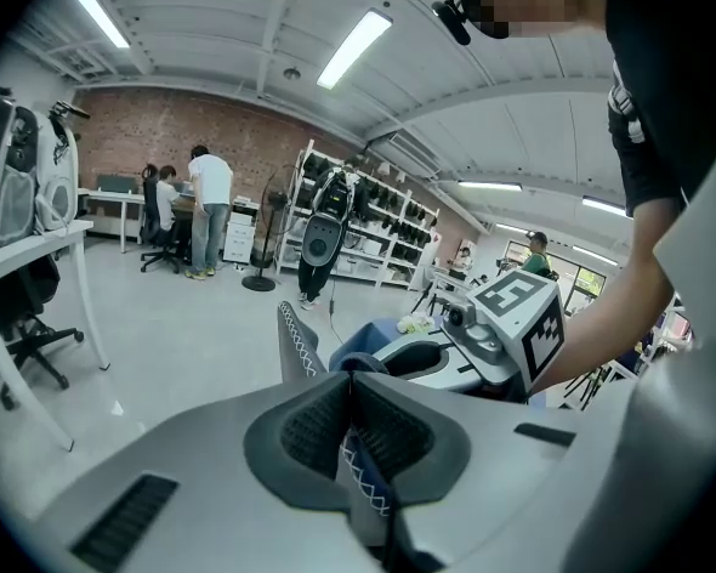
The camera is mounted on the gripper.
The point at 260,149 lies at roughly 2.4 metres from the camera.
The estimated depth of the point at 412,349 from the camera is 0.2 metres.
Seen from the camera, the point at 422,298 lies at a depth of 2.6 metres.
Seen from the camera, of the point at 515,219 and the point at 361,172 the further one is the point at 515,219.
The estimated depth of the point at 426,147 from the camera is 2.8 metres.
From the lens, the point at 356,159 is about 2.8 metres away.
